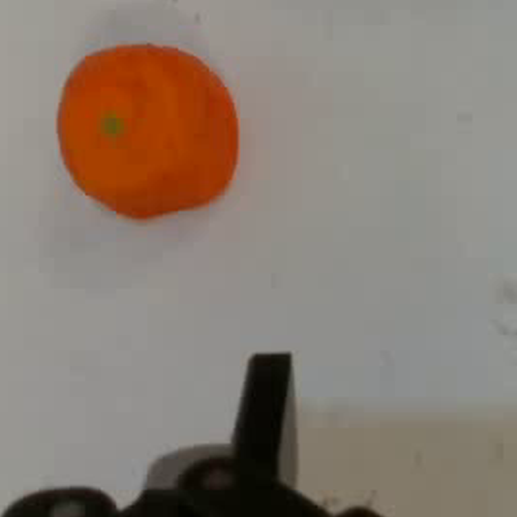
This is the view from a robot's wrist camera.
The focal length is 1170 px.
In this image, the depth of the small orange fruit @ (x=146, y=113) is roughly 40.3 cm.
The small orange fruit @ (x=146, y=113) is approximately 6.4 cm in width.
